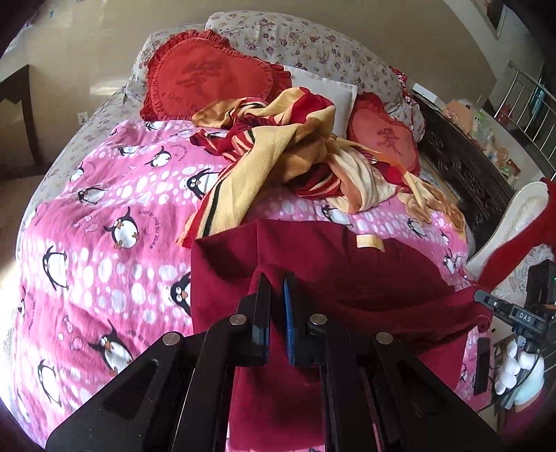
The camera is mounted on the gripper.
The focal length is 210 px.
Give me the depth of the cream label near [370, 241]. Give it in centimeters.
27.1 centimeters
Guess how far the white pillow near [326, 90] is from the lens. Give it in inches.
23.0 inches
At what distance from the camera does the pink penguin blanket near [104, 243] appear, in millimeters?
176 millimeters
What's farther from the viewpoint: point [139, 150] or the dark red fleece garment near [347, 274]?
Point [139, 150]
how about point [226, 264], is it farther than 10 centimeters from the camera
Yes
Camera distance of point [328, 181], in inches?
11.7 inches
